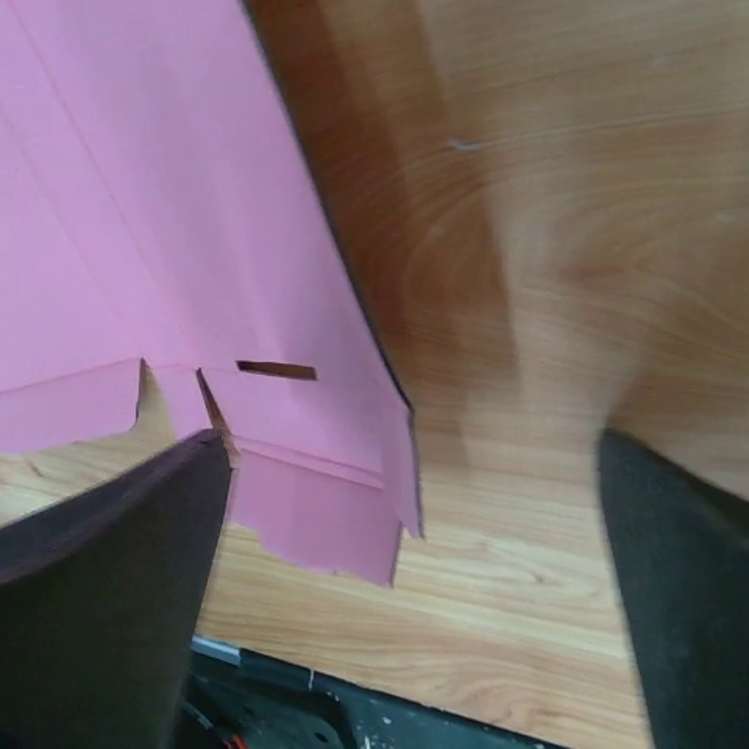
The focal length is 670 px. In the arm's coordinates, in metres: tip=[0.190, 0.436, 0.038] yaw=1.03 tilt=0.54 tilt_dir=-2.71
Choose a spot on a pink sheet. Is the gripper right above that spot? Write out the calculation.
Pink sheet: pixel (42, 217)
Where the gripper would land: (431, 398)
Gap right in the picture ≈ -0.119 m
Gap up in the picture ≈ 0.030 m
Picture right, in the arm's axes = (cos(yaw), sin(yaw)) = (cos(1.03), sin(1.03)) = (0.515, 0.857)
Picture up, in the arm's axes = (-sin(yaw), cos(yaw)) = (-0.857, 0.515)
Move = gap right × picture right + gap up × picture up = -0.119 × (0.515, 0.857) + 0.030 × (-0.857, 0.515) = (-0.087, -0.087) m
Goal = tip + move = (0.190, 0.436) + (-0.087, -0.087) = (0.103, 0.349) m
Length of the move = √((-0.087)² + (-0.087)²) = 0.123 m
Lined up (within 0.02 m)? 0.123 ≥ 0.02, so no
